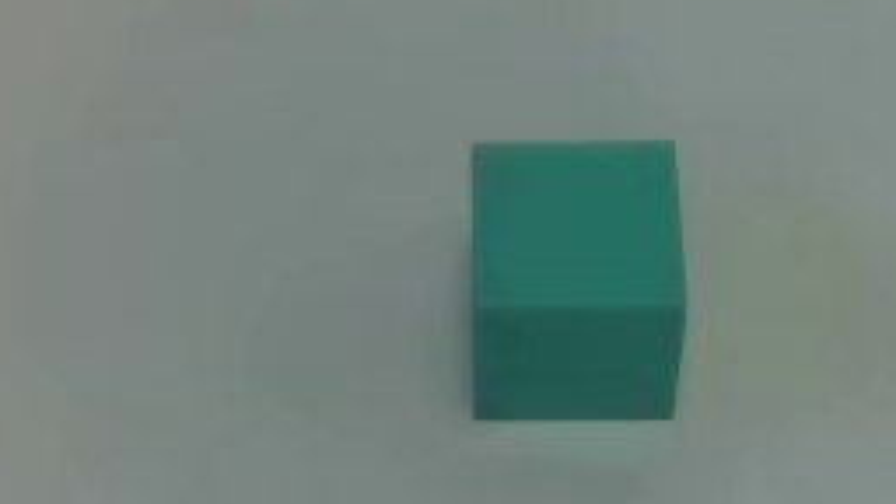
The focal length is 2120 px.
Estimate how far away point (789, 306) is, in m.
0.44
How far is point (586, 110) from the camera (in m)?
0.47
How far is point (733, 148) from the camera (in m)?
0.47
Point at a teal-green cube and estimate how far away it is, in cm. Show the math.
Location: (575, 222)
Endpoints: (579, 145), (579, 418)
Span in pixels = 418 − 145 = 273 px
Actual span ≈ 5.4 cm
Depth = focal length × actual span ÷ span in pixels = 2120 × 5.4 ÷ 273 = 41.9 cm
